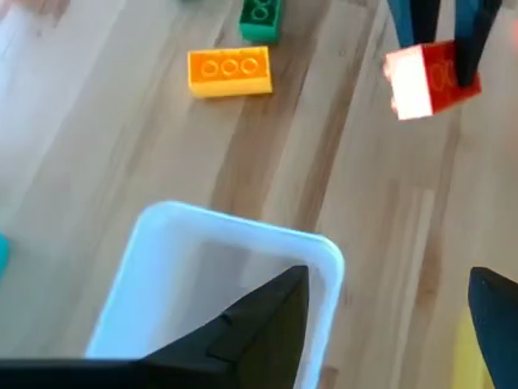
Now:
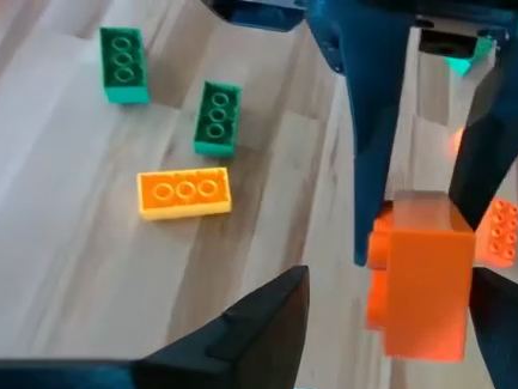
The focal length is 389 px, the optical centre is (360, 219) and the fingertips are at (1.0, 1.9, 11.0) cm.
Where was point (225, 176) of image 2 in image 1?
[266, 55]
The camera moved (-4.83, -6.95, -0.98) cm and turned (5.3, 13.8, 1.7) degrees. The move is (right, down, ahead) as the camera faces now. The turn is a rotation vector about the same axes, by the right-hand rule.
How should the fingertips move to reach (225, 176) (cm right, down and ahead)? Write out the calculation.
In image 1: (266, 55)
Lens distortion: small
With the camera's turn undone = (266, 55) rotated by (-5.3, -13.8, -1.7) degrees = (159, 87)
Disparity in y = 87 - 176 = -89 px
Pixels from centre = 87 - 219 = -132 px
Depth = (focal length * move down - pixels from centre * move ahead) / disparity = (389 * (-6.95) - (-132) * (-0.98)) / (-89) = (-2703.55 - 129.36) / (-89) = -2832.91 / (-89) = 31.8 cm
Right of the camera = (x - centre x) * depth / focal length = (225 - 360) * 31.8 / 389 = -11.0 cm
Down from the camera = (y - centre y) * depth / focal length = (176 - 219) * 31.8 / 389 = -3.5 cm
Offset = (right, down, depth) - fingertips = (-11.0, -3.5, 31.8) - (1.0, 1.9, 11.0) = (-12.0, -5.4, 20.8) cm
Between the fingers? no
